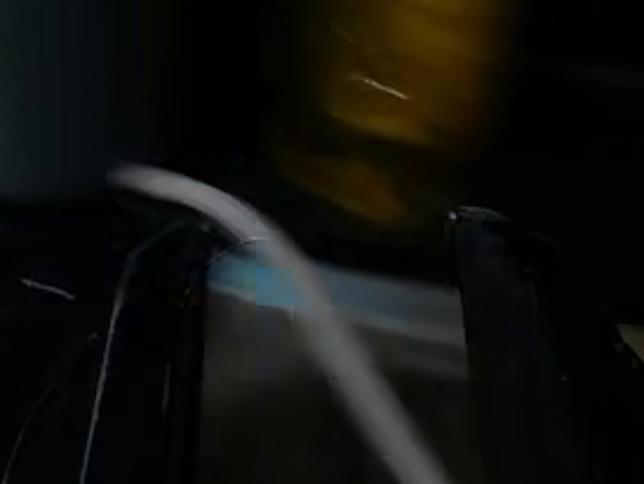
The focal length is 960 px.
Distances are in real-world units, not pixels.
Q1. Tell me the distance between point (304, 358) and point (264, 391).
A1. 20 millimeters

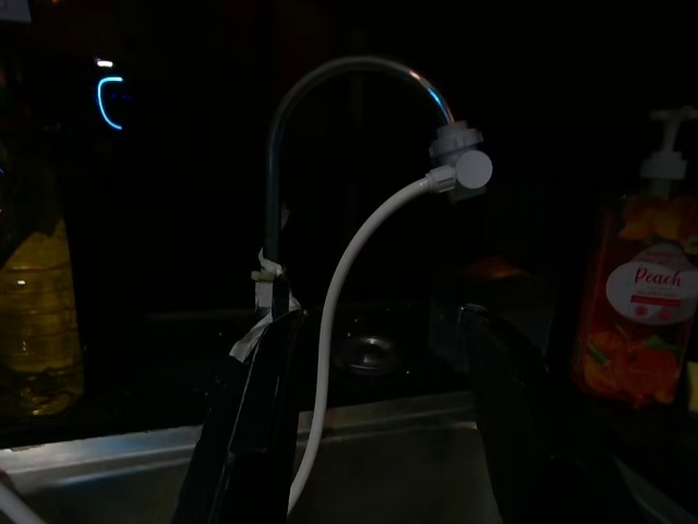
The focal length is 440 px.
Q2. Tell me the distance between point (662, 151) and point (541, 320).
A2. 200 millimeters

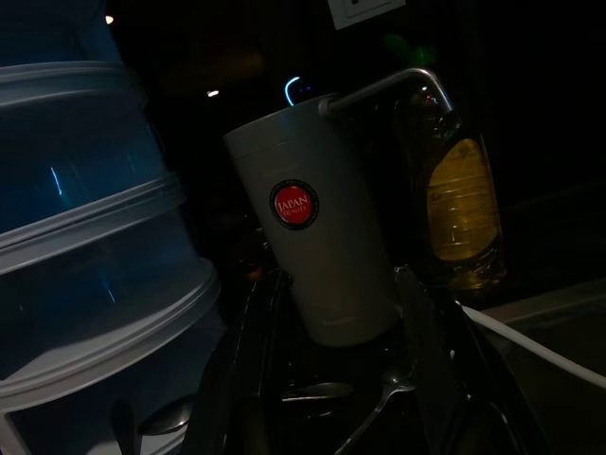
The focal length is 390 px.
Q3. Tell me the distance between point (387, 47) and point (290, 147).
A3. 144 millimeters

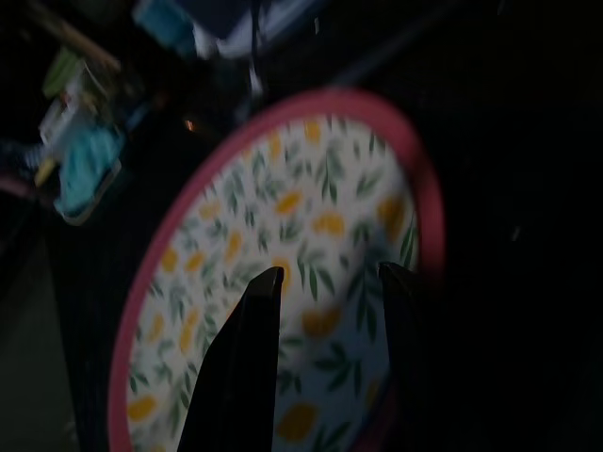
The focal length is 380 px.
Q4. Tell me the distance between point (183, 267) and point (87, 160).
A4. 429 millimeters

